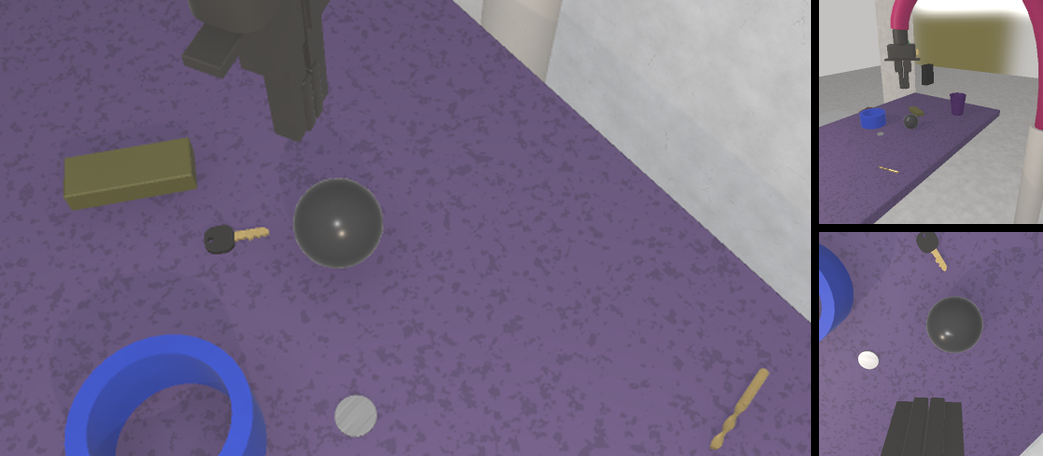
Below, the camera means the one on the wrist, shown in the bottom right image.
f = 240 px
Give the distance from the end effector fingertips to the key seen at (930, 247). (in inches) approx 6.6 inches
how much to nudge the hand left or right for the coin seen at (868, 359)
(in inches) Just about 3.5 inches left.
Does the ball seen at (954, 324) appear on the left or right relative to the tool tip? My answer: right.
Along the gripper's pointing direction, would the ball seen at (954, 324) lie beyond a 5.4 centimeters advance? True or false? True
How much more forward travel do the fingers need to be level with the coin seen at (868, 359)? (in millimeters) Looks like 149 millimeters.
